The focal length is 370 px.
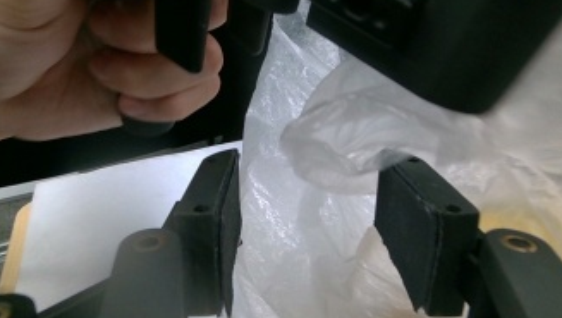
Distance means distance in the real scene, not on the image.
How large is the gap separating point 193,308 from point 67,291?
0.935ft

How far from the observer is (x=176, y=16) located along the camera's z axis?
0.084 meters

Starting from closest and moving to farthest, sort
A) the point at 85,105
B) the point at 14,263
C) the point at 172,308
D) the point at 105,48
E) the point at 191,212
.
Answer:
the point at 172,308 → the point at 191,212 → the point at 105,48 → the point at 85,105 → the point at 14,263

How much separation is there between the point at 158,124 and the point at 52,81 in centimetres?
4.2

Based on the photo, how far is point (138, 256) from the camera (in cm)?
8.0

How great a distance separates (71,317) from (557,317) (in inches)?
3.62

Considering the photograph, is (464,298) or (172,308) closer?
(172,308)

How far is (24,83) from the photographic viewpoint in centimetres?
12.4

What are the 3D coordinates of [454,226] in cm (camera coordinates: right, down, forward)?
(4.3, 1.6, 9.2)

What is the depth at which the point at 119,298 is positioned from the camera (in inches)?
2.71

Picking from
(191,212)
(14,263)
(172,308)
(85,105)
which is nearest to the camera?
(172,308)

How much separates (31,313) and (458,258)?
0.095 metres

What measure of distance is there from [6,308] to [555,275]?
109 mm

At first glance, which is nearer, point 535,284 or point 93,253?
point 535,284

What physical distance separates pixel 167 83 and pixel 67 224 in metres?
0.336

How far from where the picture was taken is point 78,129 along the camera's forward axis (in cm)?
16.4

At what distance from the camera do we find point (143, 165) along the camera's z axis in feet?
1.515

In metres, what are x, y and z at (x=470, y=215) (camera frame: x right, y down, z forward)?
(0.046, 0.014, 0.092)

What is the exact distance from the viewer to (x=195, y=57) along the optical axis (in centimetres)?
8.8

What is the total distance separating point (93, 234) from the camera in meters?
0.371

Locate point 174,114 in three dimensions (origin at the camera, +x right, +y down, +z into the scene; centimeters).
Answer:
(-4.0, -1.7, 13.9)

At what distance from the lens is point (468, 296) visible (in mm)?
94

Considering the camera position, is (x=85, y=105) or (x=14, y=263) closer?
(x=85, y=105)
